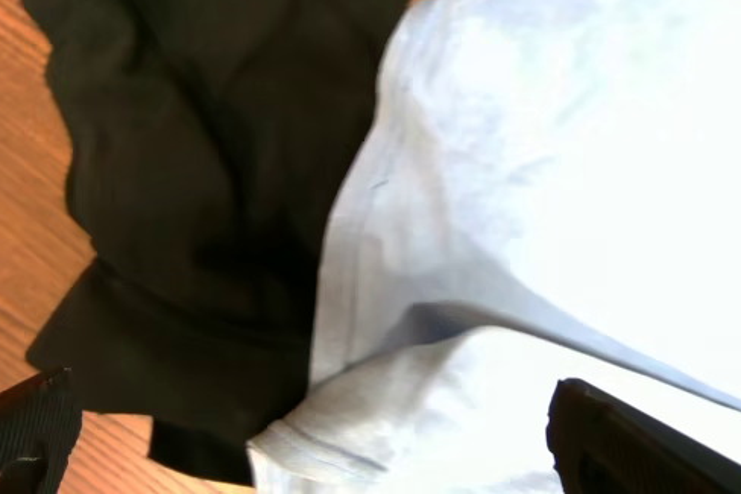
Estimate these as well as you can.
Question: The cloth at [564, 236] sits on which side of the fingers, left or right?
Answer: Right.

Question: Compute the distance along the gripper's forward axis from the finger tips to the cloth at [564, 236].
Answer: 13.9 cm.

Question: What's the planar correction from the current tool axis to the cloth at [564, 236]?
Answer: Right by 11.9 cm, then down by 3.8 cm.

